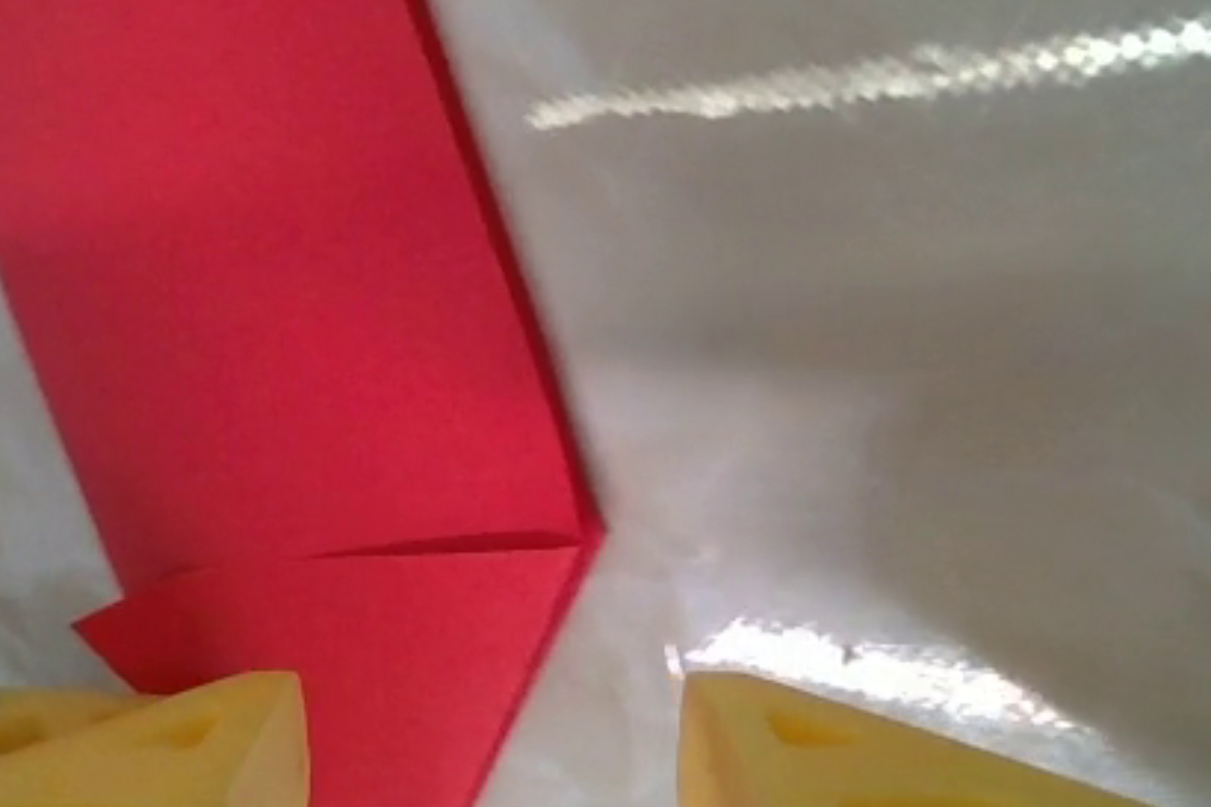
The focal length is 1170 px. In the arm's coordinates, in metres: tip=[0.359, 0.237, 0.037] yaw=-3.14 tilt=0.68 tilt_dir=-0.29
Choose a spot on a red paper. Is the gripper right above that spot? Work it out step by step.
Red paper: at (163, 10)
Where the gripper would land: (668, 586)
Error right in the picture ≈ -0.067 m
Error up in the picture ≈ 0.054 m
Picture right, in the arm's axes = (cos(yaw), sin(yaw)) = (cos(-3.14), sin(-3.14)) = (-1.000, -0.002)
Picture up, in the arm's axes = (-sin(yaw), cos(yaw)) = (0.002, -1.000)
Move = error right × picture right + error up × picture up = -0.067 × (-1.000, -0.002) + 0.054 × (0.002, -1.000) = (0.067, -0.054) m
Target = tip + move = (0.359, 0.237) + (0.067, -0.054) = (0.426, 0.183) m
Length of the move = √(0.067² + (-0.054)²) = 0.086 m
Lined up (within 0.02 m)? 0.086 ≥ 0.02, so no
